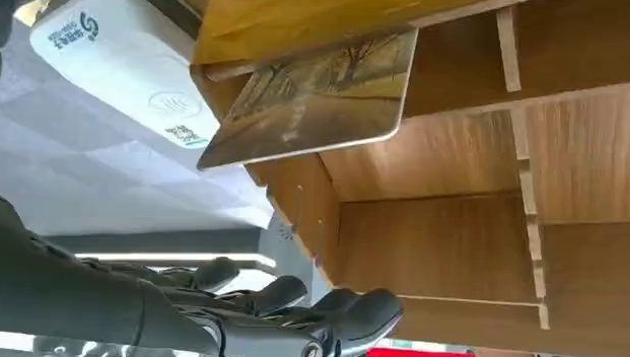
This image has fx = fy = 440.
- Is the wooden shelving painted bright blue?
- No, the shelving is a brown wood colour.
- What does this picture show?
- Dark robotic fingers reach in near brown wooden shelving, with a flat rounded-corner panel printed with a tree-lined scene jutting out and a white object bearing a logo and a QR code at the upper left.
- Which is closer to where the photo was taken from, the spot at 329,181 or the card near 317,96?
- the card near 317,96
